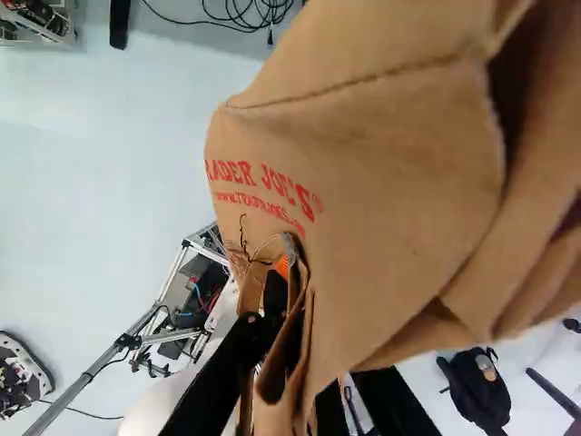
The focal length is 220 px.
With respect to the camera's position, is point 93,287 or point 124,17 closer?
point 124,17

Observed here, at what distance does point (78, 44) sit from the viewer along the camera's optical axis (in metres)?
1.005

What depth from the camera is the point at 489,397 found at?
44.14 inches

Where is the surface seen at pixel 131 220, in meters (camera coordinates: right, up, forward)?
(-0.958, 0.039, 1.221)

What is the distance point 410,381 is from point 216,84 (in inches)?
87.05

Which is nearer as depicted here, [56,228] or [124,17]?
[124,17]

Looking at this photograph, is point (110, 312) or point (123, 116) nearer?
point (123, 116)

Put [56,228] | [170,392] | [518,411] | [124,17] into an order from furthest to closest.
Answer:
[518,411] → [56,228] → [124,17] → [170,392]

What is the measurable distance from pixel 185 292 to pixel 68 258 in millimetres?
1108

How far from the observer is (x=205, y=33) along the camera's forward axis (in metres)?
1.007

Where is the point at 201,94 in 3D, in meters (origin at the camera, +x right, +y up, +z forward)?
(-0.491, 0.660, 1.071)

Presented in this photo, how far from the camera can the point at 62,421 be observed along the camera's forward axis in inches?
61.63

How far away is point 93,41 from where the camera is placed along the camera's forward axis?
1.005 meters

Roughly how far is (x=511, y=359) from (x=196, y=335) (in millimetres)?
2102

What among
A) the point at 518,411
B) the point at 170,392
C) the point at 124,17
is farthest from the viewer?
the point at 518,411

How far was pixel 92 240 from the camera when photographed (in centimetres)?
124.9

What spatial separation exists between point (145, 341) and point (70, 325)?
4.536 feet

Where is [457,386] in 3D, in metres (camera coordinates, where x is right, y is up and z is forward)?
(0.964, -0.970, 1.291)

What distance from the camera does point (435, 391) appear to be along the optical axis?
154.6 cm

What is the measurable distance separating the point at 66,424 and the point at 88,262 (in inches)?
58.15

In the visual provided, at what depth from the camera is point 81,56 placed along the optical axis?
101.9 centimetres

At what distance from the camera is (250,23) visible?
3.273 feet

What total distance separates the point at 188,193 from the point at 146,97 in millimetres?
510
